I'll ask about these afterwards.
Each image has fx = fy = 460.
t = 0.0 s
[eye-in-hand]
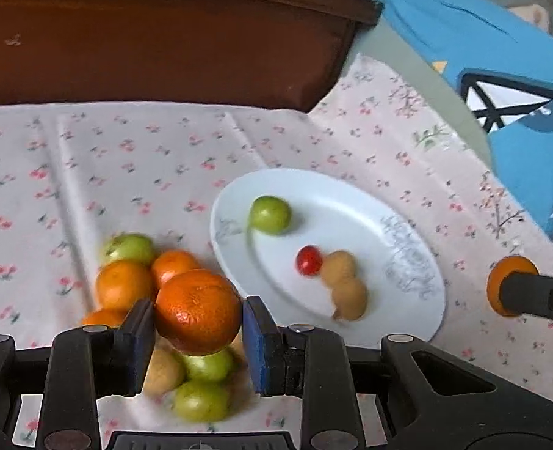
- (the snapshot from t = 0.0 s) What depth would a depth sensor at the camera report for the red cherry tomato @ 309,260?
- 13.1 in
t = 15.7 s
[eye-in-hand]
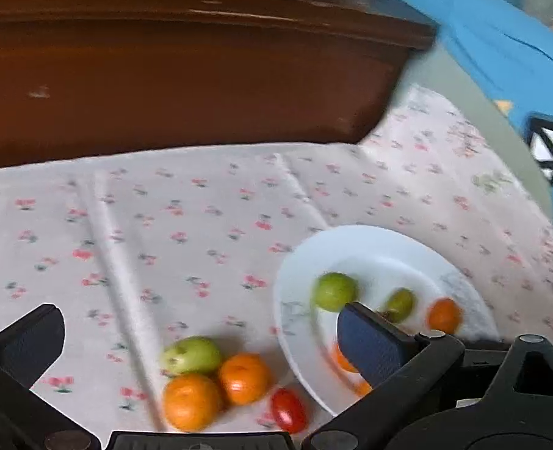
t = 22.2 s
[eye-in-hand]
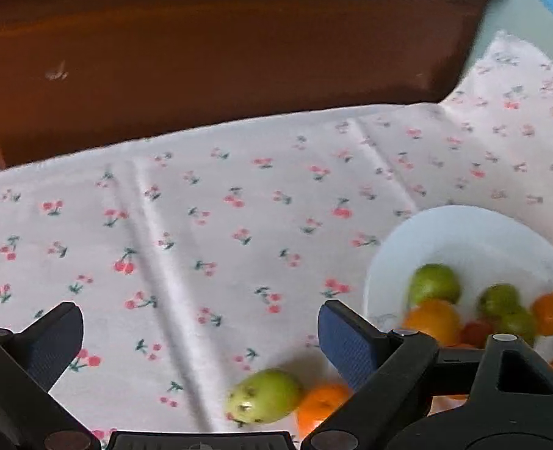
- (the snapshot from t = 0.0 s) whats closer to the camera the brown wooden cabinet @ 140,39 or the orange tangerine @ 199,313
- The orange tangerine
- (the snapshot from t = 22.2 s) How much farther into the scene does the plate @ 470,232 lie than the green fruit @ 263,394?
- 4.4 in
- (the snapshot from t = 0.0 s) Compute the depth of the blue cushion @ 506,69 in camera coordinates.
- 14.8 in
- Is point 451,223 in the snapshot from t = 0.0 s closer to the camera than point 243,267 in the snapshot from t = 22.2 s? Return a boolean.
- False
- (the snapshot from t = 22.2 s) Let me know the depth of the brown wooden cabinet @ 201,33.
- 11.2 in
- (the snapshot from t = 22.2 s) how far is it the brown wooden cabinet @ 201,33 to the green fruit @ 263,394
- 8.9 in
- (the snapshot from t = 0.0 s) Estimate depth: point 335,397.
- 3.1 in
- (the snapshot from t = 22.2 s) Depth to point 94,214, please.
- 11.0 in
